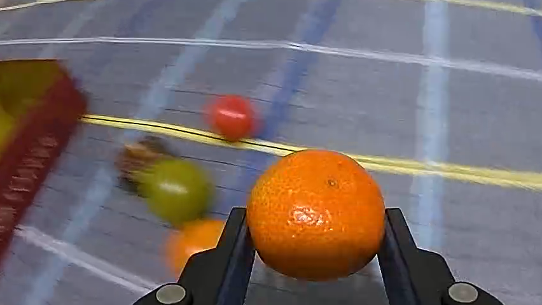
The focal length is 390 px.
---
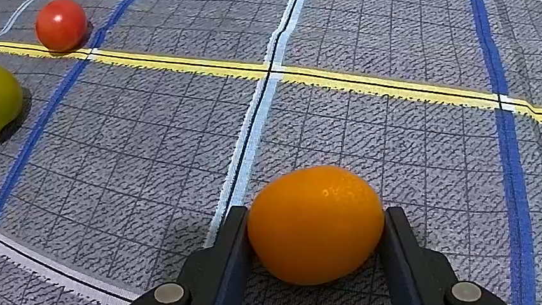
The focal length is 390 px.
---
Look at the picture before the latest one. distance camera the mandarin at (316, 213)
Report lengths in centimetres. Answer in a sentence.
The mandarin at (316, 213) is at a depth of 9.9 cm.
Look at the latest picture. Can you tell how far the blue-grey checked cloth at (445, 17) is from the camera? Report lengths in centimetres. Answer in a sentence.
The blue-grey checked cloth at (445, 17) is at a depth of 20.2 cm.
